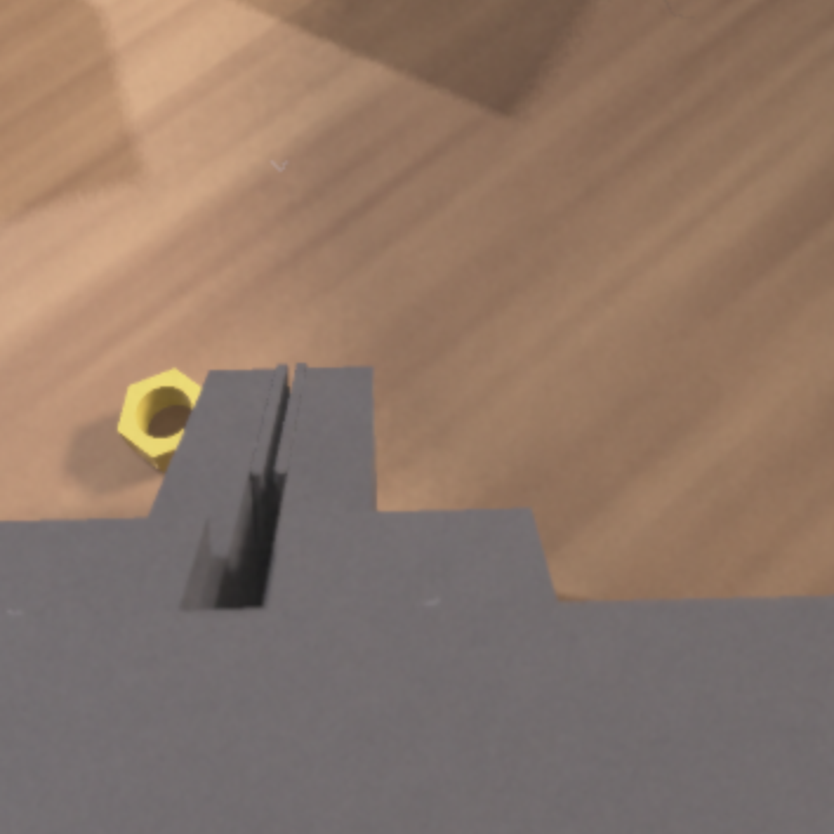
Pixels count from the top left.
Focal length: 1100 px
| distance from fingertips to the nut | 2.1 cm |
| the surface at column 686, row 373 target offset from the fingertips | right by 4.4 cm, then up by 0.3 cm, then forward by 1.3 cm |
